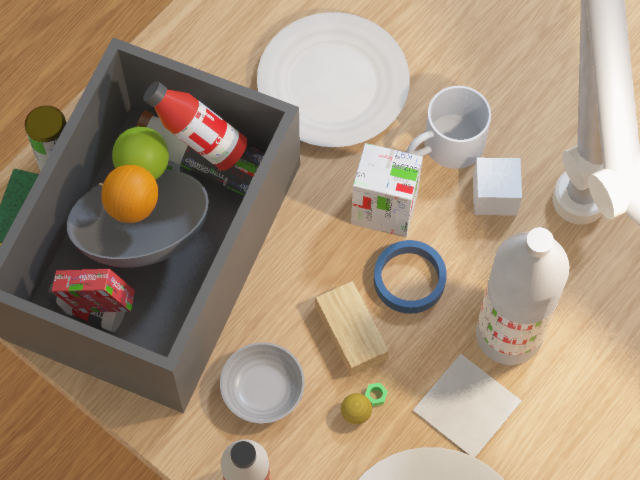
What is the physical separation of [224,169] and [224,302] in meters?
0.173

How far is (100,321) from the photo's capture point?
2.072 metres

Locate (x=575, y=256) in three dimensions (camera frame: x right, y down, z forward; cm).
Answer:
(33.9, 2.2, 214.7)

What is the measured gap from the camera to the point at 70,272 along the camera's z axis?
6.595ft

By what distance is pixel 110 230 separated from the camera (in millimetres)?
2117

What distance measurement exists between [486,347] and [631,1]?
1.887ft

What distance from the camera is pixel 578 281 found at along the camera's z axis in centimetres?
213.3

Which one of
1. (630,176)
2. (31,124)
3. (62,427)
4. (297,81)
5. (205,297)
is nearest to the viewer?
(630,176)

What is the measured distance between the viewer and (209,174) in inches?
83.84

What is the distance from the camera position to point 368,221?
2140 millimetres

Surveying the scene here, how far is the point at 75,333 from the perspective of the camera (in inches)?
75.94

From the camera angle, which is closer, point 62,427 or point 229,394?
point 229,394

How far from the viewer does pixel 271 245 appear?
215.2 cm

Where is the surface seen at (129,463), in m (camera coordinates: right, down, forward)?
(-0.334, 0.391, 2.835)

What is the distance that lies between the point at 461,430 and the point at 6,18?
1.542 metres

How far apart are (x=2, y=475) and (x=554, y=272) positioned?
132.5cm

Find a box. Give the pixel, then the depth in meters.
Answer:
[93,290], 1.986 meters

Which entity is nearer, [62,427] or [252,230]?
[252,230]

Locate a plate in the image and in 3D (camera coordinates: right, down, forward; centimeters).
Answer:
(336, 77), at (2.3, -22.5, 224.6)
